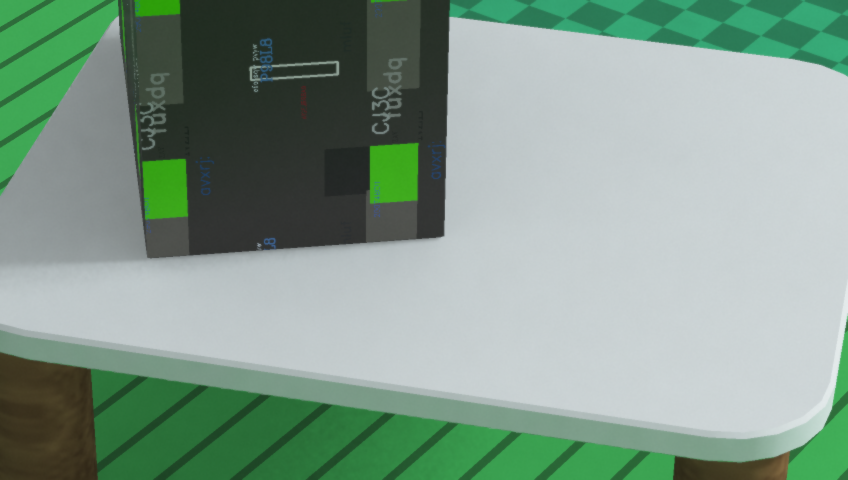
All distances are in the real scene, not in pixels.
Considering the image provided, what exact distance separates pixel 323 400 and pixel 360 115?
0.07 metres

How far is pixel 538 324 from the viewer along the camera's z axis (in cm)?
61.5

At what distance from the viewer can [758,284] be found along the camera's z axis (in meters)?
0.63

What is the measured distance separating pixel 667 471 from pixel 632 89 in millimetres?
95

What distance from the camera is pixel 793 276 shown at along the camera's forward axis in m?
0.63

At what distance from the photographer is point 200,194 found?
62.5cm

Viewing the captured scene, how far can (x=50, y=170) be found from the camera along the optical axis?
663mm

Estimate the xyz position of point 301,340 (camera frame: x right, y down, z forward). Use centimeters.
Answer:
(-2.7, 2.2, 60.9)

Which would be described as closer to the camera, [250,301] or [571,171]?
[250,301]

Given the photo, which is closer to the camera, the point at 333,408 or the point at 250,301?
the point at 250,301

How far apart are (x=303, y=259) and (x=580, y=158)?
0.257 ft

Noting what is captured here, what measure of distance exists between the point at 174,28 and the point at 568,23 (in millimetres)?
2154

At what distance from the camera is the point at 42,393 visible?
624 millimetres

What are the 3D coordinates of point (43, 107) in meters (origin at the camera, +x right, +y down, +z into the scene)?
(-0.112, -0.039, 0.823)

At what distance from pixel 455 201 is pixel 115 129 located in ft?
0.29

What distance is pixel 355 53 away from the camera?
2.003 feet

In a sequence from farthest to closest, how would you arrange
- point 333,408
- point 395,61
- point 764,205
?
point 333,408, point 764,205, point 395,61

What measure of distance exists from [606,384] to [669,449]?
2.0cm

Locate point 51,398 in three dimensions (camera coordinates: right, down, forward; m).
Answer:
(-0.083, 0.035, 0.626)

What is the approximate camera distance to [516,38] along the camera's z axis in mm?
718

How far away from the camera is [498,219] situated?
0.65m

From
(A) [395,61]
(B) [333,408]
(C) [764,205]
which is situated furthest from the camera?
(B) [333,408]
